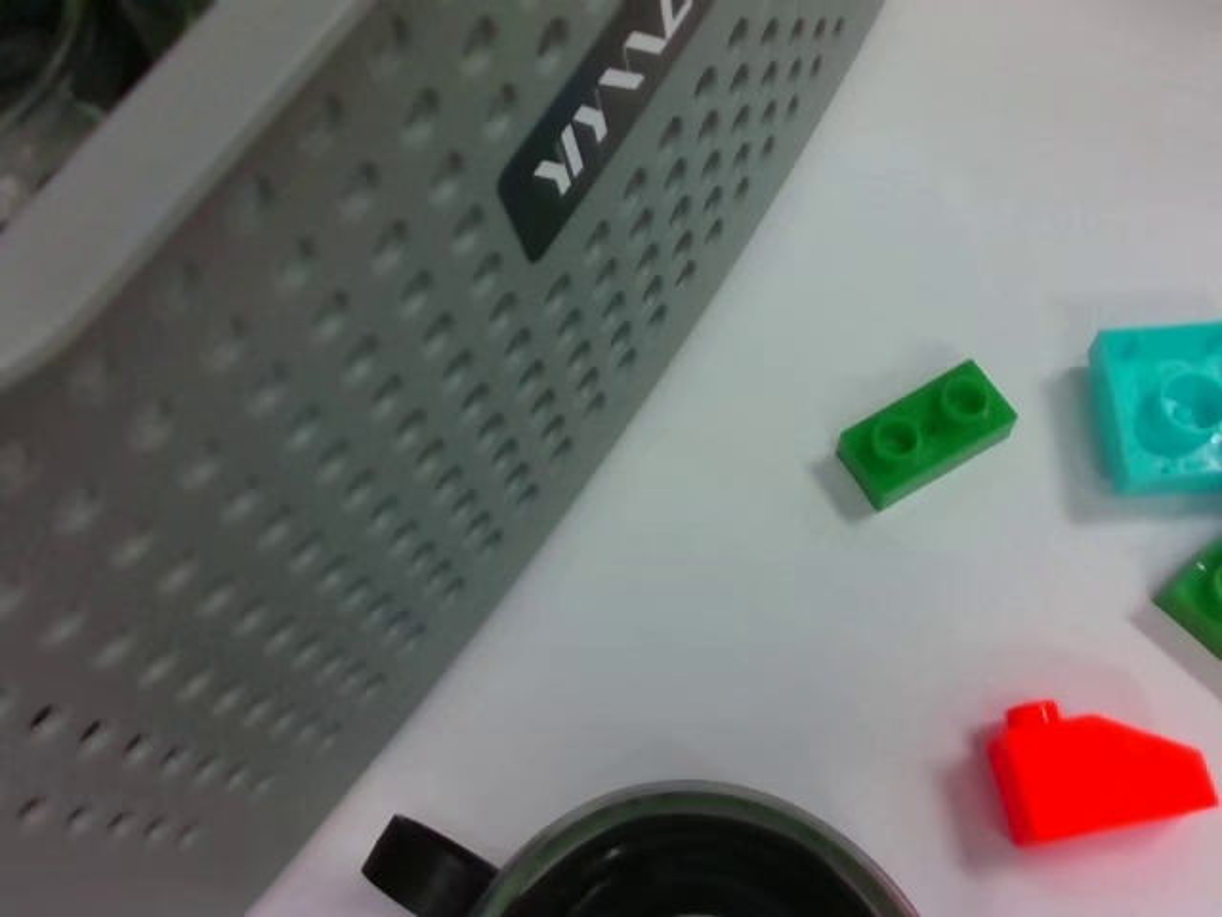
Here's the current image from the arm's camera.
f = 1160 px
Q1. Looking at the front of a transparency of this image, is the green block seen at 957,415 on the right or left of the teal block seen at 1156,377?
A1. Left

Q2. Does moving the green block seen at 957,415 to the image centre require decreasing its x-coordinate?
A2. Yes

